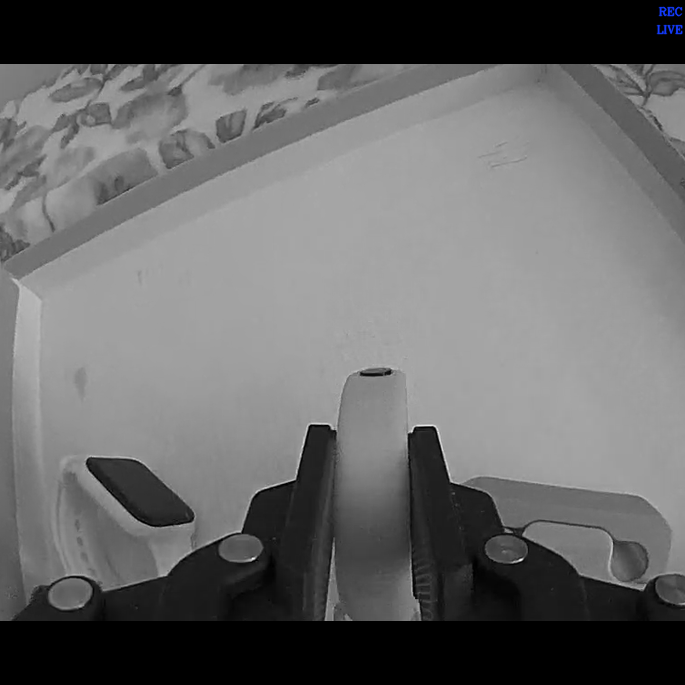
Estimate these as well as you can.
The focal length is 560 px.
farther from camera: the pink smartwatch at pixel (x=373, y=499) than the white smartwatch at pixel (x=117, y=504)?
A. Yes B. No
B
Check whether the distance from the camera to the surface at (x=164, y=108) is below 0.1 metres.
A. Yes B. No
B
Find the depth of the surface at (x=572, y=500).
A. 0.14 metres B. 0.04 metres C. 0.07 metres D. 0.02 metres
A
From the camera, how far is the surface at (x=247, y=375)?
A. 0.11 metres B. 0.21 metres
B
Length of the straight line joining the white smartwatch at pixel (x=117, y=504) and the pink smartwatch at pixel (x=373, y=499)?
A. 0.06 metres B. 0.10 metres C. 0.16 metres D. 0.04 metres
B
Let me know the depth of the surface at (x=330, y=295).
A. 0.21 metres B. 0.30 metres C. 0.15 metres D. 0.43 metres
A
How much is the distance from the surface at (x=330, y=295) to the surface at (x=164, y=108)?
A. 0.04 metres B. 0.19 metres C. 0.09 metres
B
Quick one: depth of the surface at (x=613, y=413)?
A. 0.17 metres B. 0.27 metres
A
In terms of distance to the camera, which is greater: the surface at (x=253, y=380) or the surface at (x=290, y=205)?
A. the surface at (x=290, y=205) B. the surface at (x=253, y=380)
A
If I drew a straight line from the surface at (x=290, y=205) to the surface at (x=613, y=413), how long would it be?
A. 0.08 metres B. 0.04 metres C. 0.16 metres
C
